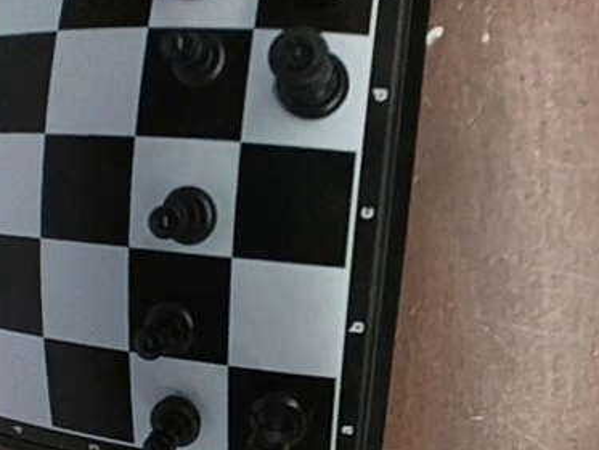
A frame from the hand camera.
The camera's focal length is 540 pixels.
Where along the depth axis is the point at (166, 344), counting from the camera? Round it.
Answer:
14 cm, roughly.
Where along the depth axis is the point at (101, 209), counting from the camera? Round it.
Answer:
15 cm, roughly.
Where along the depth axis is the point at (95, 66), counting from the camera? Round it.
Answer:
15 cm, roughly.
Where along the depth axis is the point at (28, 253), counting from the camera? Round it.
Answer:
16 cm, roughly.
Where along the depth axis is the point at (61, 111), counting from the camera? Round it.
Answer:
15 cm, roughly.
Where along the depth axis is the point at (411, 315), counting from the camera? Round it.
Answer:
16 cm, roughly.
